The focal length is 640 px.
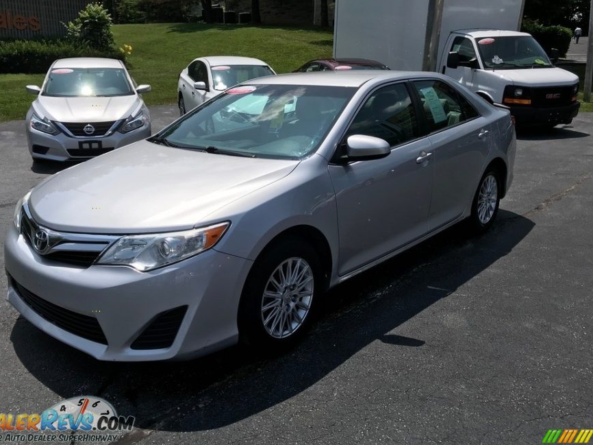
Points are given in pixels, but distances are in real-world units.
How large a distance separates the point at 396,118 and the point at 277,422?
2.59m

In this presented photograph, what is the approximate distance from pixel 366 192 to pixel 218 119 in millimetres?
1393

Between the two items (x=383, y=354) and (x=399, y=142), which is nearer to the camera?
(x=383, y=354)

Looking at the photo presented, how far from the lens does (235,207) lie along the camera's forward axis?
347 cm

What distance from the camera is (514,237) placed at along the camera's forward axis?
6.20 metres

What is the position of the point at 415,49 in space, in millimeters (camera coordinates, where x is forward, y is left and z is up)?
(13562, -2529, 3675)

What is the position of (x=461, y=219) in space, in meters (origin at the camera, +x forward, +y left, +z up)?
(5.71, -1.47, 0.02)

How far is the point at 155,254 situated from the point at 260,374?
96 cm

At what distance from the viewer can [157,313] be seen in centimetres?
321

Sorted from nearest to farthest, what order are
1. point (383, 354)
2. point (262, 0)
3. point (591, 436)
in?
point (591, 436) → point (383, 354) → point (262, 0)

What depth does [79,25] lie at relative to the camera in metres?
23.4

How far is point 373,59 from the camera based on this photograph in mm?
14906

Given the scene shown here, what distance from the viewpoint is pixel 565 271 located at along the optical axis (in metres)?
5.34

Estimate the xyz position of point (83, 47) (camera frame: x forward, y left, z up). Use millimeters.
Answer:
(22623, 7654, 6266)

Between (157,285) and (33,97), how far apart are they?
1575cm

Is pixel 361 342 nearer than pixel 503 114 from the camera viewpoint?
Yes

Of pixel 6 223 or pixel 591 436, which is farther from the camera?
pixel 6 223

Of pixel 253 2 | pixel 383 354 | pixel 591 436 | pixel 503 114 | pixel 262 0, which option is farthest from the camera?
pixel 262 0

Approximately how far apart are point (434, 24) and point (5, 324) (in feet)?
36.9

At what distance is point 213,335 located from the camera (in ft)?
11.0

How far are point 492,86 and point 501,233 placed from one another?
6933 millimetres

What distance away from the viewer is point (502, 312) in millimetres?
4533

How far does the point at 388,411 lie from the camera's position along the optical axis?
10.9ft
